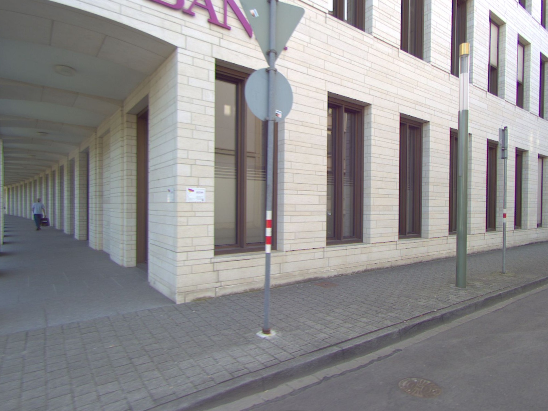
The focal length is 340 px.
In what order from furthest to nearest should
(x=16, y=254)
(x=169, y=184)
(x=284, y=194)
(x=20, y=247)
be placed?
(x=20, y=247), (x=16, y=254), (x=284, y=194), (x=169, y=184)

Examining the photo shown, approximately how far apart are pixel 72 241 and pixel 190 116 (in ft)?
34.4

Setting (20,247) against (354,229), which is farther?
(20,247)

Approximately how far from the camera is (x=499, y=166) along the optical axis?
11.5 m

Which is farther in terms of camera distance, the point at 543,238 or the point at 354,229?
the point at 543,238

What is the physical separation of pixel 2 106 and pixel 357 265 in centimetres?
964

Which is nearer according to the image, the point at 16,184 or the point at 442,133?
the point at 442,133

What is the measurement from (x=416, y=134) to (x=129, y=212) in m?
7.57

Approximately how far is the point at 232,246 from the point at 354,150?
361 cm

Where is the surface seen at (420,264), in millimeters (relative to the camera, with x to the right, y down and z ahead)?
(3585, 1398, 8010)

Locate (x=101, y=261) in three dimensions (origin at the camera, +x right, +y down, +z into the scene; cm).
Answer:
(-426, 135, 868)

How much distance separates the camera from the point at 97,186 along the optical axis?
11.0m

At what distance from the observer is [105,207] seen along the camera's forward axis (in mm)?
10277

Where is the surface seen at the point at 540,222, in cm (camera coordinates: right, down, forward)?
(1197, 72, 1433)

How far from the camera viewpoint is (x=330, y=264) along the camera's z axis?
6.81 meters

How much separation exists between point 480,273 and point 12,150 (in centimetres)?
1923

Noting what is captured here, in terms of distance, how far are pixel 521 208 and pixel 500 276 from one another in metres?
8.07

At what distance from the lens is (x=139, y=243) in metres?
8.10

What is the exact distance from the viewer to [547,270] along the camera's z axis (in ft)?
25.0

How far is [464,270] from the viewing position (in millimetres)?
7425

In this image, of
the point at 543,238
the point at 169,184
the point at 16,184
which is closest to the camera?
the point at 169,184

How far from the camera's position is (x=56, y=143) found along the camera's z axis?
46.4 ft

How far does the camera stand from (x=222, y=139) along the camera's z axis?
450 inches
